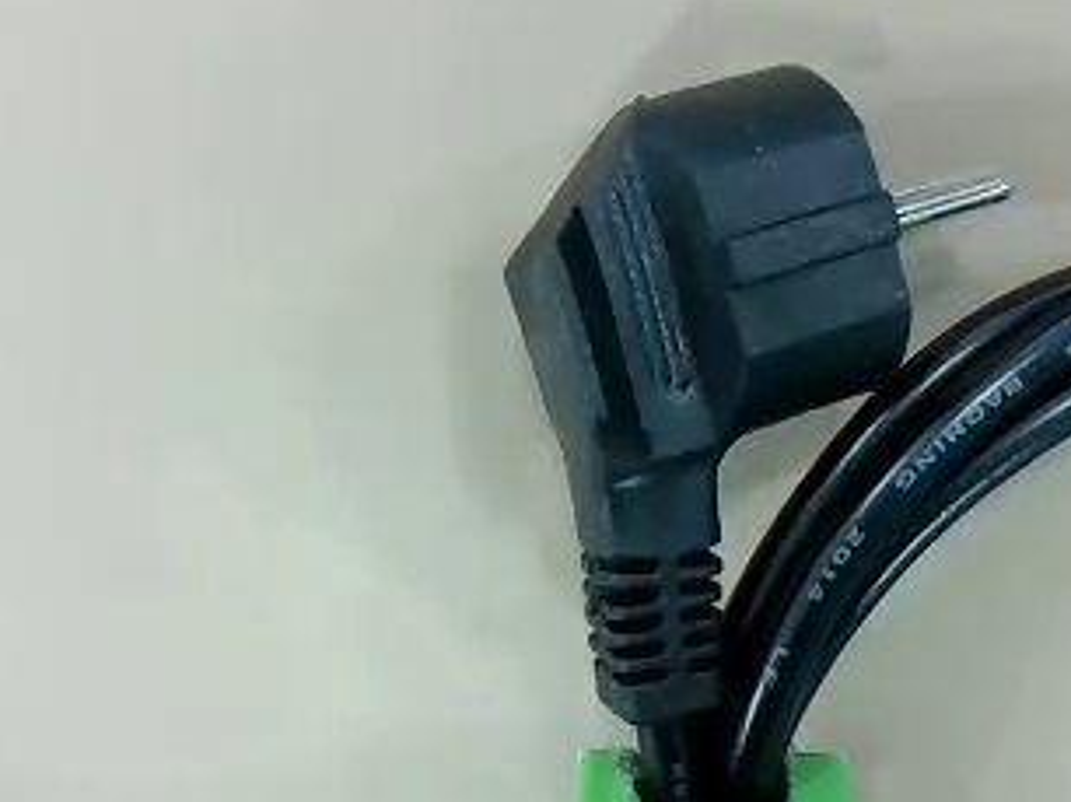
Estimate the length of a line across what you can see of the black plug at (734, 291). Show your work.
Physical span ≈ 6.5 cm
Endpoints: (596, 671), (813, 76)
Span in the image = √((813 - 596)² + (671 - 76)²) = 633 px
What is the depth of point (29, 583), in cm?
17.5
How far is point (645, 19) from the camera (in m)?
0.14
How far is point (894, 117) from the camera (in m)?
0.14
